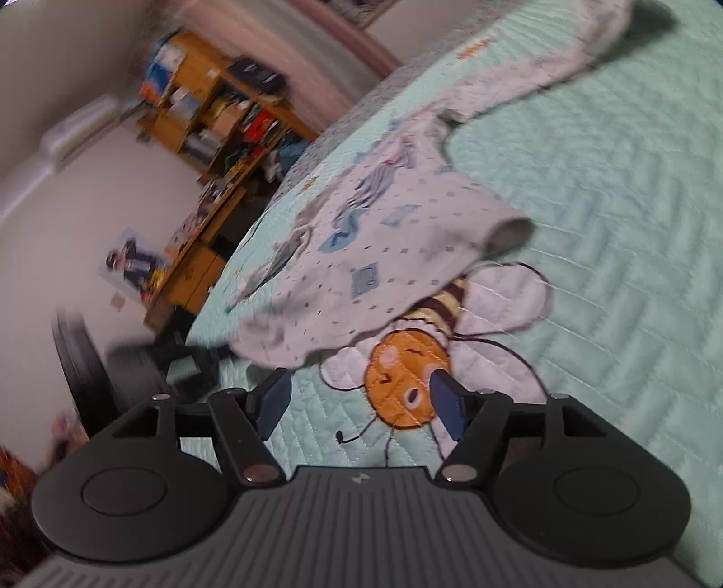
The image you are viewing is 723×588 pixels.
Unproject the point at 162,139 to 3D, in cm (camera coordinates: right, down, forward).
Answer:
(-173.2, -135.2, 231.2)

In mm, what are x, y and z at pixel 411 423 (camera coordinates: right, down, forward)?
(24, 62, 155)

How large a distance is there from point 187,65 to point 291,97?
0.873 m

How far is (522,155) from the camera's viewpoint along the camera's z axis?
7.97 inches

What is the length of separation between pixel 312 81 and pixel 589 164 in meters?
2.501

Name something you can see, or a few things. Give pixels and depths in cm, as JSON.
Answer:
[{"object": "bee", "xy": [402, 376], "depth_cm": 17.8}]

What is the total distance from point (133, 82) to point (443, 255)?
353.6 centimetres

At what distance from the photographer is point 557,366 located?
4.45 inches

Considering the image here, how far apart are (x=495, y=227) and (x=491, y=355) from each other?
7.1cm

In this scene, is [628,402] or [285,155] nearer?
[628,402]

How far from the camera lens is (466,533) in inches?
1.57

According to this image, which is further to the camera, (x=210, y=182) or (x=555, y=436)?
(x=210, y=182)

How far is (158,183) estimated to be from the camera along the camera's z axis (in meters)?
2.245

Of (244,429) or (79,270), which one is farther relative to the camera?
(79,270)

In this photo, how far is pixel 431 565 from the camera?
0.035 meters

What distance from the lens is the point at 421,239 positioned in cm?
22.2

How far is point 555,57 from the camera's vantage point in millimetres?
220

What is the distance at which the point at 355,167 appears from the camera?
547mm
